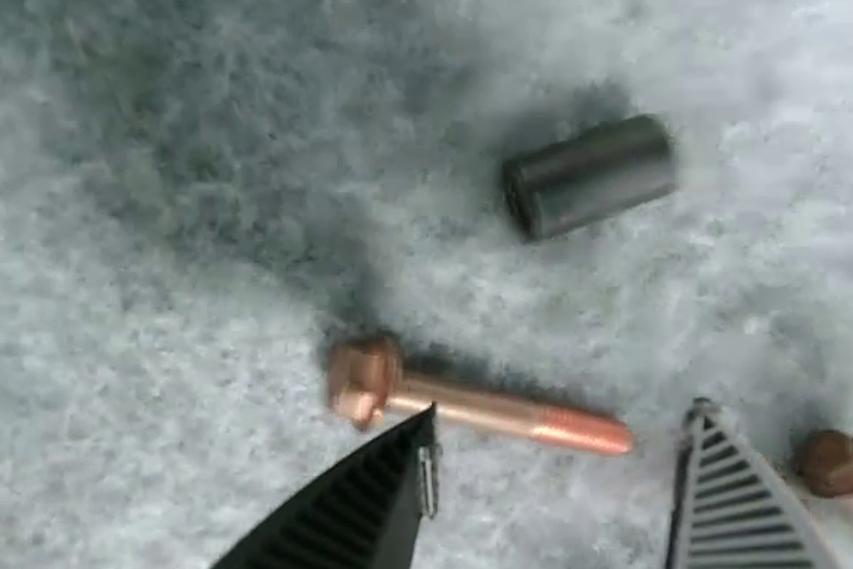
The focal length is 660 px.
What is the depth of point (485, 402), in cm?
14.7
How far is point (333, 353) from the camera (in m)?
0.14
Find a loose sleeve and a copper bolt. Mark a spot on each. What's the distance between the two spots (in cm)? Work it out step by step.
Loose sleeve: at (589, 176), depth: about 13.5 cm
Copper bolt: at (478, 408), depth: about 14.6 cm
Gap in the image plane: about 5.3 cm
Depth gap = 14.6 - 13.5 = 1.1 cm
Total distance = sqrt(gap in the image plane^2 + depth gap^2) = sqrt(5.3^2 + 1.1^2) = 5.4 cm
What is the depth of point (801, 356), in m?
0.18
